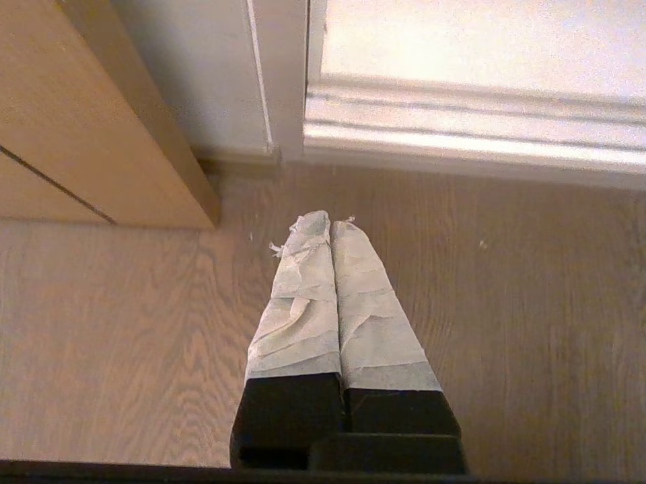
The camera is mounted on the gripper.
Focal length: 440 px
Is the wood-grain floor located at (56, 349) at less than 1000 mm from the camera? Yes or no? Yes.
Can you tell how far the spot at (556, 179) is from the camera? 734 mm.
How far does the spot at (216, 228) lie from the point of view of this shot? 685 mm.
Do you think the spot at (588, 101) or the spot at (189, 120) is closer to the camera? The spot at (189, 120).
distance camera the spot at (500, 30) 708 mm.
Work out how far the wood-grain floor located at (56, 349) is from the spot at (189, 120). 405 mm.
